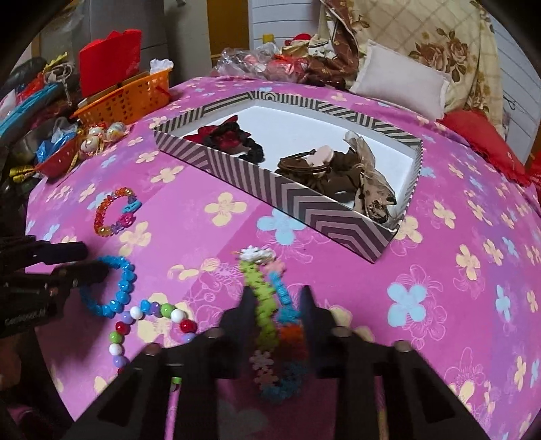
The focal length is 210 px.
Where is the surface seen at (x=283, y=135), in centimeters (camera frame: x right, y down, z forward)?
(1.5, -14.6, 26.6)

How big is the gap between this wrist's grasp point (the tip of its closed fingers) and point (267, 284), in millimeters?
10

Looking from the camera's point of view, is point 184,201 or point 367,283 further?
point 184,201

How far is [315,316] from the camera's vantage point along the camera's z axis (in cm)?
9.2

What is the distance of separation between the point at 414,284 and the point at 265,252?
0.383 ft

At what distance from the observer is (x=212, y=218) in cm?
17.2

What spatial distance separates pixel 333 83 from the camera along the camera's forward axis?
25.77 inches

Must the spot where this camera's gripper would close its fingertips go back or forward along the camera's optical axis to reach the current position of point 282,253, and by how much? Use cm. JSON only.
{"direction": "forward", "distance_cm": 2.0}

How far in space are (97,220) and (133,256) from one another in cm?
8.7

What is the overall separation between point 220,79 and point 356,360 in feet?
3.033

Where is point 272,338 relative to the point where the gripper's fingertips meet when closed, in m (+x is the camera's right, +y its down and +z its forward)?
(-0.001, 0.020, -0.018)

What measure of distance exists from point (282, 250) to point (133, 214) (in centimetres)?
15.7

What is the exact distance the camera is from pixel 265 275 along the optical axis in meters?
0.138

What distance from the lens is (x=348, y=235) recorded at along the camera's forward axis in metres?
0.138

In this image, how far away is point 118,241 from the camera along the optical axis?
159 millimetres

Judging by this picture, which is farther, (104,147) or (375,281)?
(104,147)

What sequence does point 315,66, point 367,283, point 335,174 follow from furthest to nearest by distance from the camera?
point 315,66 > point 335,174 > point 367,283

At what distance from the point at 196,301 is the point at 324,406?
0.337 feet

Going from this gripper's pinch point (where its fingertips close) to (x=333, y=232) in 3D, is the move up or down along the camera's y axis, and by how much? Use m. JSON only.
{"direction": "up", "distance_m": 0.042}

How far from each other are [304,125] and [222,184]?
18.2cm

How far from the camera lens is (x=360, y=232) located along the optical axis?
0.128 metres

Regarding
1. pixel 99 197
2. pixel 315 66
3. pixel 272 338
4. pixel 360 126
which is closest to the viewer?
pixel 272 338

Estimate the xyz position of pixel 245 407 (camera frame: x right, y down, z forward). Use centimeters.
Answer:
(-1.5, 9.1, 8.7)

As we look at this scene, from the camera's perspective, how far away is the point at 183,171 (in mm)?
223

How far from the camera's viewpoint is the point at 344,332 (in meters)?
0.077

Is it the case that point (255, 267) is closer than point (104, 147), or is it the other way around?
point (255, 267)

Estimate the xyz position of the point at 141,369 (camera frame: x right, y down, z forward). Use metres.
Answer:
(-0.047, 0.046, 0.053)
